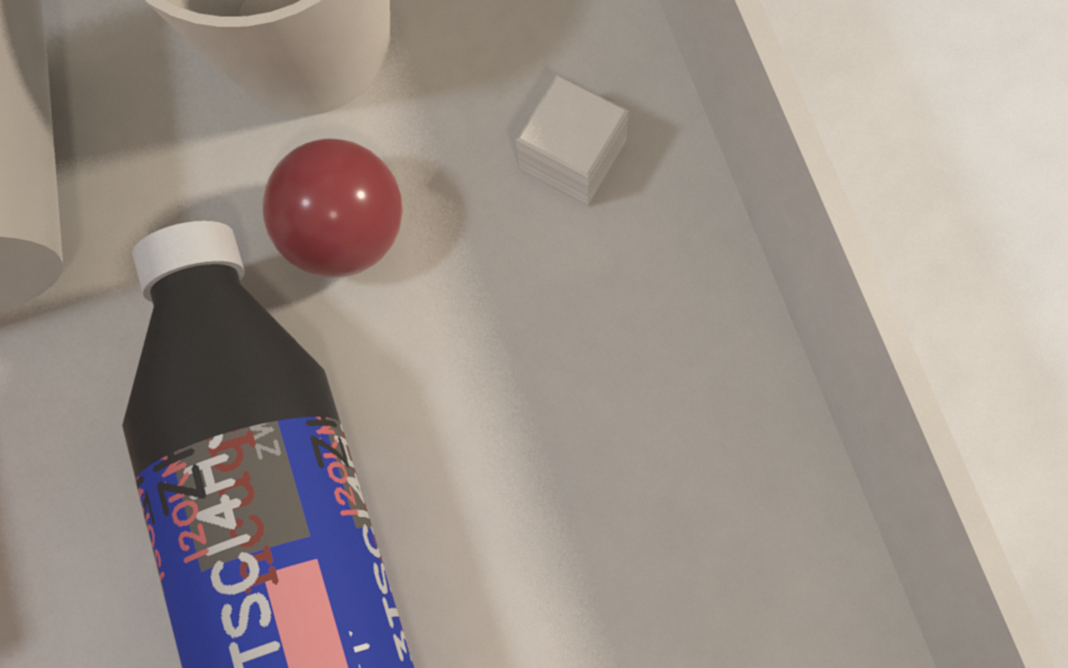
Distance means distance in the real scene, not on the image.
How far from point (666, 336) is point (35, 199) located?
19.2 cm

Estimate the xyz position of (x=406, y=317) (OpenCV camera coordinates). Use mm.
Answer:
(-41, -5, 371)

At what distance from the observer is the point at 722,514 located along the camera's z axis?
352 millimetres

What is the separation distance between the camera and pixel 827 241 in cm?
30.7

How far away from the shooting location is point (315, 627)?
0.961ft

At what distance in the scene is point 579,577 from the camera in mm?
349

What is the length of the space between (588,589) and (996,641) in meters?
0.116

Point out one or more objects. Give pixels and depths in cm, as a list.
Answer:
- ball (332, 208): 33.8 cm
- cube (572, 139): 35.7 cm

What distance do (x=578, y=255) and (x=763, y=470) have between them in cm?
9.0

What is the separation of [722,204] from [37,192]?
209mm

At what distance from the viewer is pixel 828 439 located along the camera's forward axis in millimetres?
356

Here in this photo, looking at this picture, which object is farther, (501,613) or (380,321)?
(380,321)

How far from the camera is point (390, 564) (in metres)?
0.352

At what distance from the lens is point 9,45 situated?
339 mm

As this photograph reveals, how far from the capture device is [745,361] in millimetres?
363

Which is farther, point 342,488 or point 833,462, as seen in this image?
point 833,462

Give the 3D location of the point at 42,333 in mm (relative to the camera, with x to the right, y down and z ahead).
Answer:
(-159, 0, 374)

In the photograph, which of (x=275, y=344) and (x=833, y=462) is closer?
(x=275, y=344)
